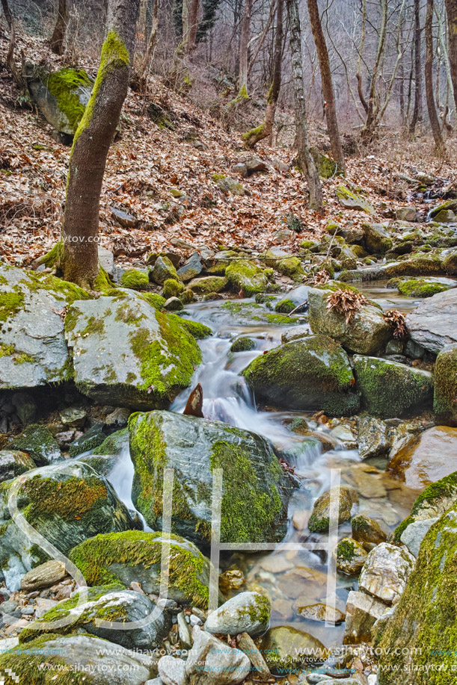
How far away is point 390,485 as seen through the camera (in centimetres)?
378

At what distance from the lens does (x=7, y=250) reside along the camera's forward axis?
7.91 meters

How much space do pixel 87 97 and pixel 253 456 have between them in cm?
1376

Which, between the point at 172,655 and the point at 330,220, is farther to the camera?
the point at 330,220

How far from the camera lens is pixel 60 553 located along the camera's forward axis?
2.88m

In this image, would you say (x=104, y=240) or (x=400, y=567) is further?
(x=104, y=240)

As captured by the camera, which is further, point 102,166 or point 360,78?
point 360,78

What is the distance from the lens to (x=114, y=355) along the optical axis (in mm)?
4828

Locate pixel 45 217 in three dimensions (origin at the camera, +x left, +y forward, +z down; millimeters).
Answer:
(4542, 9336, -3127)

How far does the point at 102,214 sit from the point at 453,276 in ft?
29.5

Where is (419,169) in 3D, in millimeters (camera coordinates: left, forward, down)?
(-10049, 19766, -9142)

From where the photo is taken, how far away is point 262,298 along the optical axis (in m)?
8.62

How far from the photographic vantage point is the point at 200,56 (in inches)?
938

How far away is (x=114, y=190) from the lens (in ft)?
36.4

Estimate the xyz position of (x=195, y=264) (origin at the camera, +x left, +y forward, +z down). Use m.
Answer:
(0.85, 9.70, -2.01)

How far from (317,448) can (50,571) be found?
2945 mm

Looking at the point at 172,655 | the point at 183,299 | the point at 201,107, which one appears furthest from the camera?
the point at 201,107

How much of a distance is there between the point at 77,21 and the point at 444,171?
60.5ft

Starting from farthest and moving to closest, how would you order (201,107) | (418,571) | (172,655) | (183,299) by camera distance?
(201,107)
(183,299)
(172,655)
(418,571)

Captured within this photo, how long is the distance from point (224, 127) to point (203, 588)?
803 inches

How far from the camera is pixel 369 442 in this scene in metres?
4.35

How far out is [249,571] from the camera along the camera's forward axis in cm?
307

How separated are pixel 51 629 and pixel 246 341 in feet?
15.4
